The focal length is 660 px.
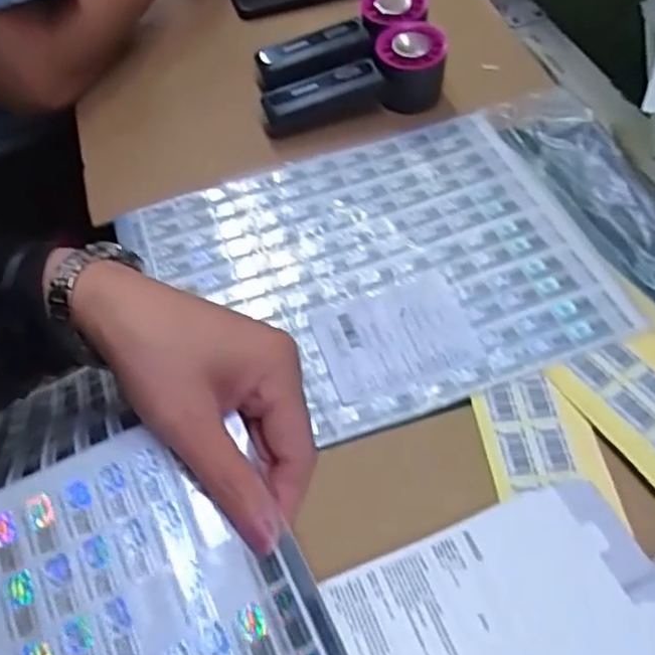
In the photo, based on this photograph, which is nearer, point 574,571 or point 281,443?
point 281,443

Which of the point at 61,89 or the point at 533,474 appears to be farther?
the point at 61,89

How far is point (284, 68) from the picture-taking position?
0.56 meters

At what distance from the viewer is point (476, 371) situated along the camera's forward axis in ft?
1.45

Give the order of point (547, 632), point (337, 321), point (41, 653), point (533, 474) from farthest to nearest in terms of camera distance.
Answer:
point (337, 321)
point (533, 474)
point (547, 632)
point (41, 653)

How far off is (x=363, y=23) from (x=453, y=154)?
0.466 ft

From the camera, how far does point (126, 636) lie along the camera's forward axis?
0.28 m

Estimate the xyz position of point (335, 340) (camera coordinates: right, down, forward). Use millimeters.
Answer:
(4, 7, 454)

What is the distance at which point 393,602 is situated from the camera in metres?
0.35

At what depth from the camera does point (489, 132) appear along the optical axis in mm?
542

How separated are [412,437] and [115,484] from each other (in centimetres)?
28.1

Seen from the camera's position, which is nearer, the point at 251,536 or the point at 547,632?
the point at 251,536

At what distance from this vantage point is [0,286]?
0.30m

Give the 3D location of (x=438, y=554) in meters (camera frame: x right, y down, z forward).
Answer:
(0.056, 0.116, 0.367)

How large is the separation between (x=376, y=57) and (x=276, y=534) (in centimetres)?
39.1

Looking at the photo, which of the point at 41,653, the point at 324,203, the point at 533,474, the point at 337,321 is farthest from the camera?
the point at 324,203

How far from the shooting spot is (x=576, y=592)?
354mm

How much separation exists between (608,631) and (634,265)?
244 mm

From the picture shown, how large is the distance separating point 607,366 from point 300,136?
0.29 metres

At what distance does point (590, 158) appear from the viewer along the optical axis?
1.680 ft

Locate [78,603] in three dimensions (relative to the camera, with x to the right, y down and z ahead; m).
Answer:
(-0.102, 0.112, 0.277)

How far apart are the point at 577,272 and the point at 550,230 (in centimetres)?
3.9

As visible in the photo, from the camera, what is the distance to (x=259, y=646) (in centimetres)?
28.2
